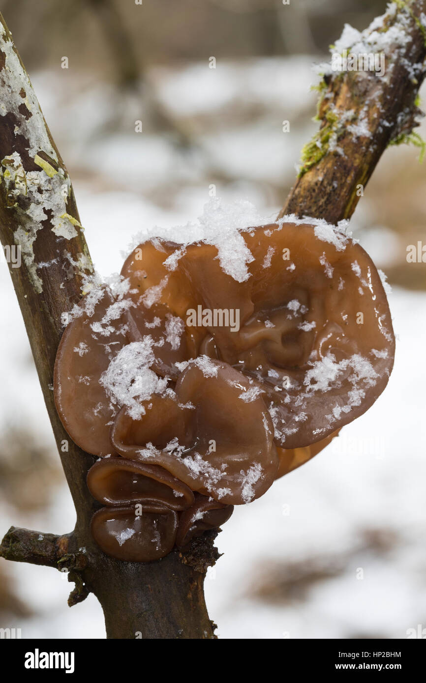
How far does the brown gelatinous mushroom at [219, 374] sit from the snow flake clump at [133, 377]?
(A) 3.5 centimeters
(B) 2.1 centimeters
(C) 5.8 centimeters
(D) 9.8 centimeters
B

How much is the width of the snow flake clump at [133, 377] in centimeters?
1.5 centimeters

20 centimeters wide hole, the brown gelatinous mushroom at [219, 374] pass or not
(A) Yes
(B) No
A

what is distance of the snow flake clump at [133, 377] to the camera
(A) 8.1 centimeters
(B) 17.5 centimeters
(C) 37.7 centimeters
B

